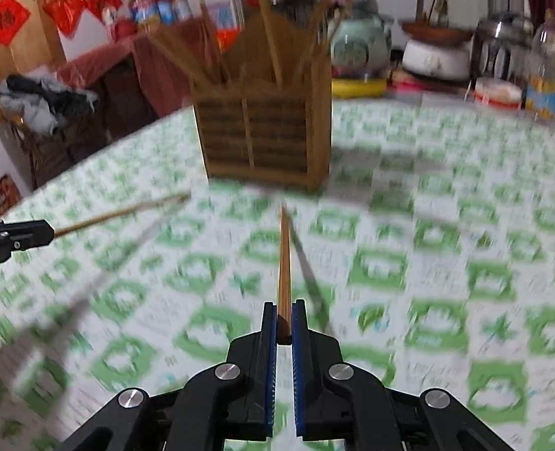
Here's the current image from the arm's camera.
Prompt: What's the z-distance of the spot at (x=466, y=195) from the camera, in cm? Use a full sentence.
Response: Relative to the camera, the spot at (x=466, y=195) sits at a depth of 29.6 cm.

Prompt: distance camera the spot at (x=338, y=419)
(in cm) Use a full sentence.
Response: Along the camera's viewing axis, the spot at (x=338, y=419) is 6.1 cm out.

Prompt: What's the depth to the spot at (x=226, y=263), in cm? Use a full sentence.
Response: The distance between the lens and the spot at (x=226, y=263) is 25.1 cm.

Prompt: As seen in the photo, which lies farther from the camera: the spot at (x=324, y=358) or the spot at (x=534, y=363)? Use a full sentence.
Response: Of the two, the spot at (x=324, y=358) and the spot at (x=534, y=363), the farther is the spot at (x=534, y=363).

